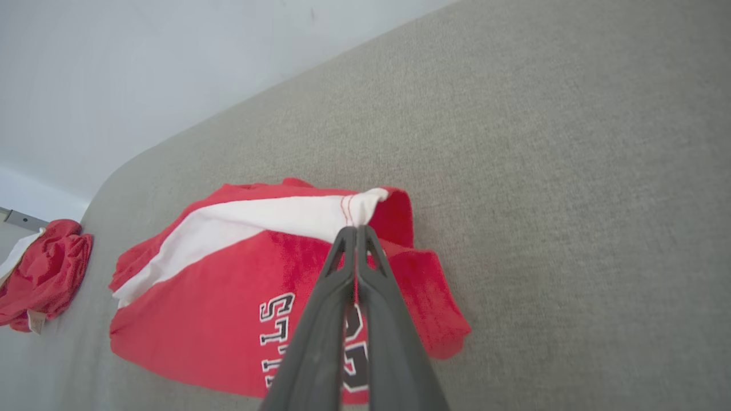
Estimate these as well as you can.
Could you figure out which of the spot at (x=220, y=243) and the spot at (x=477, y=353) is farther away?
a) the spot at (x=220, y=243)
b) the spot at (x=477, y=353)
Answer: a
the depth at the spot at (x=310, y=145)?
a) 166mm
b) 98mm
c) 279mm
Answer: c
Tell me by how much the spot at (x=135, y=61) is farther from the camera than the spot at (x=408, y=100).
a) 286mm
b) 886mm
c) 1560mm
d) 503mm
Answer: a
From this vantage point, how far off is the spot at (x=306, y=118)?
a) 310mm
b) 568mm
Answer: a
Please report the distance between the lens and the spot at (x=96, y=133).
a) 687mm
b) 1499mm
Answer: a
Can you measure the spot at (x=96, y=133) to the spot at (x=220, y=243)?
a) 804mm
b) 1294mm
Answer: a
